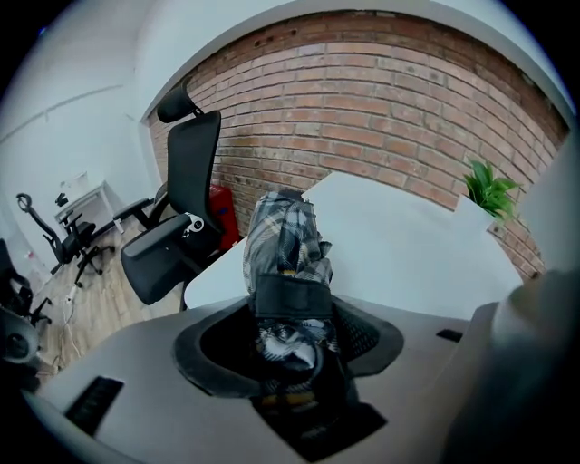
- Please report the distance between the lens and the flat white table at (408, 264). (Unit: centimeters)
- The depth is 19.0 centimeters.
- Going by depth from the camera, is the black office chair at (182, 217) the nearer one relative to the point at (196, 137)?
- yes
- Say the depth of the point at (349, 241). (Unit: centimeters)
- 23.0 centimeters.
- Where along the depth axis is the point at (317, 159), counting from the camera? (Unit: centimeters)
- It's about 55.5 centimeters away.
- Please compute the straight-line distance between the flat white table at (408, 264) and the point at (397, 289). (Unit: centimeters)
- Looks like 6.4 centimeters.
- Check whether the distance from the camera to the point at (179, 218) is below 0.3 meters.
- no
